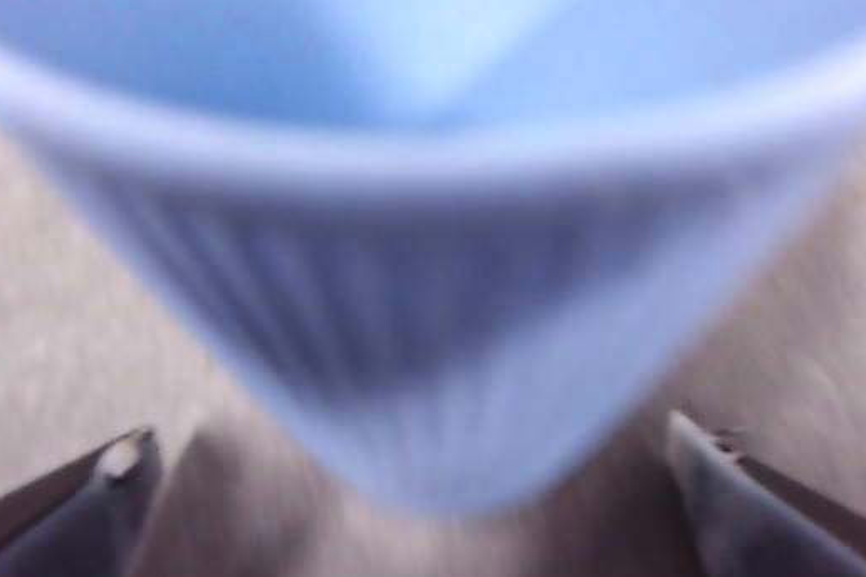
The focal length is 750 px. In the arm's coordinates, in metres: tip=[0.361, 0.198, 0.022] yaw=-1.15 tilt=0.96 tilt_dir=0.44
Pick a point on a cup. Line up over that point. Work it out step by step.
Cup: pixel (412, 274)
Spot straight below the gripper: (430, 484)
Offset right in the image ≈ -0.001 m
Offset up in the image ≈ -0.007 m, ignoring height (the point only appears above the landing spot because of the viewpoint)
Image right, in the arm's axes = (cos(yaw), sin(yaw)) = (cos(-1.15), sin(-1.15)) = (0.408, -0.913)
Image up, in the arm's axes = (-sin(yaw), cos(yaw)) = (0.913, 0.408)
Move = offset right × image right + offset up × image up = -0.001 × (0.408, -0.913) + (-0.007) × (0.913, 0.408) = (-0.007, -0.002) m
Goal = tip + move = (0.361, 0.198) + (-0.007, -0.002) = (0.354, 0.196) m
Length of the move = √((-0.007)² + (-0.002)²) = 0.007 m
Lined up to begin with (within 0.02 m)? 0.007 < 0.02, so yes
